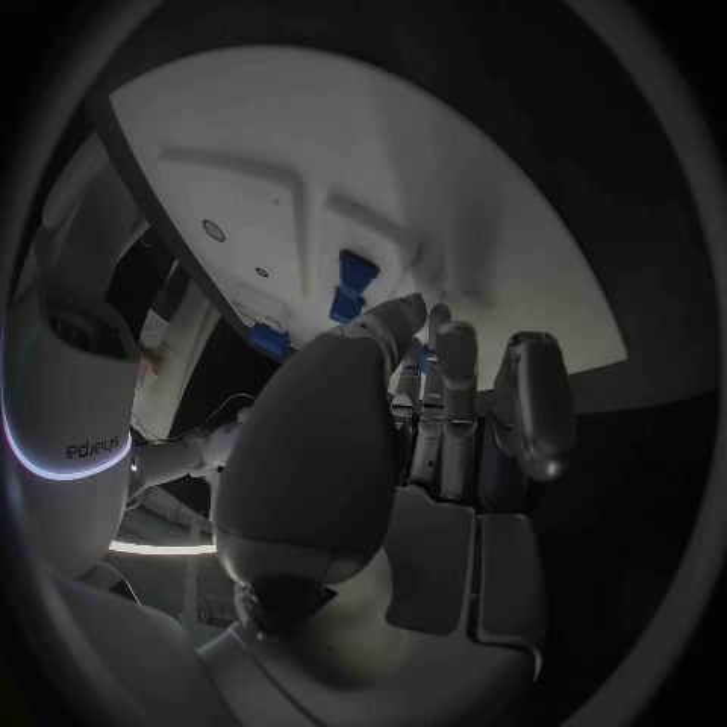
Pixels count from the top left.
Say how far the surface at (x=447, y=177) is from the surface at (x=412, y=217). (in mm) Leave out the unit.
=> 25
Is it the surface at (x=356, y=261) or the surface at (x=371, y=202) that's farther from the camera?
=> surface at (x=356, y=261)
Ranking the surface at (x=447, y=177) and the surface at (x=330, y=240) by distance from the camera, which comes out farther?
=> surface at (x=330, y=240)
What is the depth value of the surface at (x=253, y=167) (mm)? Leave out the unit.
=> 82
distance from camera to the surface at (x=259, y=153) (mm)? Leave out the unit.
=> 77
